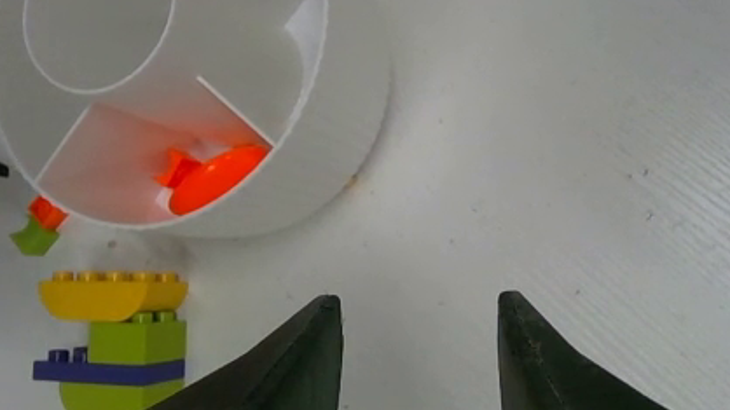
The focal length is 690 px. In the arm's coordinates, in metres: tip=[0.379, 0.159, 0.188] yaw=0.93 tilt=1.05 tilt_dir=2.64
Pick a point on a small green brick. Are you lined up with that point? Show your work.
Small green brick: pixel (147, 341)
Where the gripper would land if lowered vertically: (520, 317)
Gap right in the picture ≈ -0.170 m
Gap up in the picture ≈ -0.010 m
Picture right, in the arm's axes = (cos(yaw), sin(yaw)) = (cos(0.93), sin(0.93)) = (0.598, 0.802)
Picture up, in the arm's axes = (-sin(yaw), cos(yaw)) = (-0.802, 0.598)
Move = gap right × picture right + gap up × picture up = -0.170 × (0.598, 0.802) + (-0.010) × (-0.802, 0.598) = (-0.094, -0.142) m
Target = tip + move = (0.379, 0.159) + (-0.094, -0.142) = (0.285, 0.017) m
Length of the move = √((-0.094)² + (-0.142)²) = 0.170 m
Lined up (within 0.02 m)? 0.170 ≥ 0.02, so no
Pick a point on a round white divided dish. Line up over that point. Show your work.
Round white divided dish: pixel (179, 9)
Where the gripper would land if lowered vertically: (520, 317)
Gap right in the picture ≈ -0.093 m
Gap up in the picture ≈ 0.099 m
Picture right, in the arm's axes = (cos(yaw), sin(yaw)) = (cos(0.93), sin(0.93)) = (0.598, 0.802)
Picture up, in the arm's axes = (-sin(yaw), cos(yaw)) = (-0.802, 0.598)
Move = gap right × picture right + gap up × picture up = -0.093 × (0.598, 0.802) + 0.099 × (-0.802, 0.598) = (-0.135, -0.015) m
Target = tip + move = (0.379, 0.159) + (-0.135, -0.015) = (0.244, 0.144) m
Length of the move = √((-0.135)² + (-0.015)²) = 0.136 m
Lined up before moving (within 0.02 m)? 0.136 ≥ 0.02, so no
